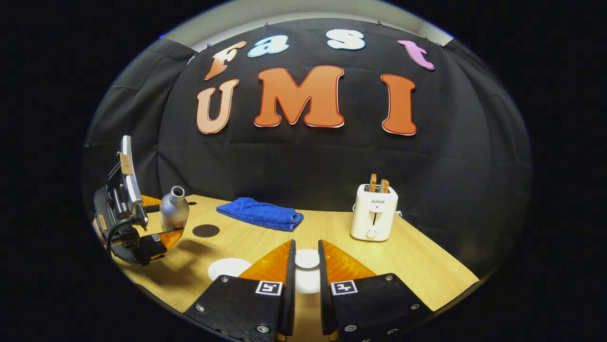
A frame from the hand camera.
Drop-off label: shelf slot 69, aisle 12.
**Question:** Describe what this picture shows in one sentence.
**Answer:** A fisheye view shows a gripper over a wooden table with household items on it, in front of a black cloth backdrop decorated with colorful letters.

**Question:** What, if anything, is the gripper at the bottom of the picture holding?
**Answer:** The gripper isn't holding anything.

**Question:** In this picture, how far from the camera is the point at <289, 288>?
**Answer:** 69 millimeters

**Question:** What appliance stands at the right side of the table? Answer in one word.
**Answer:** Toaster

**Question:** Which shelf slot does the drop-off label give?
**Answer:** The label gives shelf slot 69.

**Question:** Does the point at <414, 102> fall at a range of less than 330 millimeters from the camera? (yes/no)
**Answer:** no

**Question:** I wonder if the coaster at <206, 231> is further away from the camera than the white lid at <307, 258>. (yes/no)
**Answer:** yes

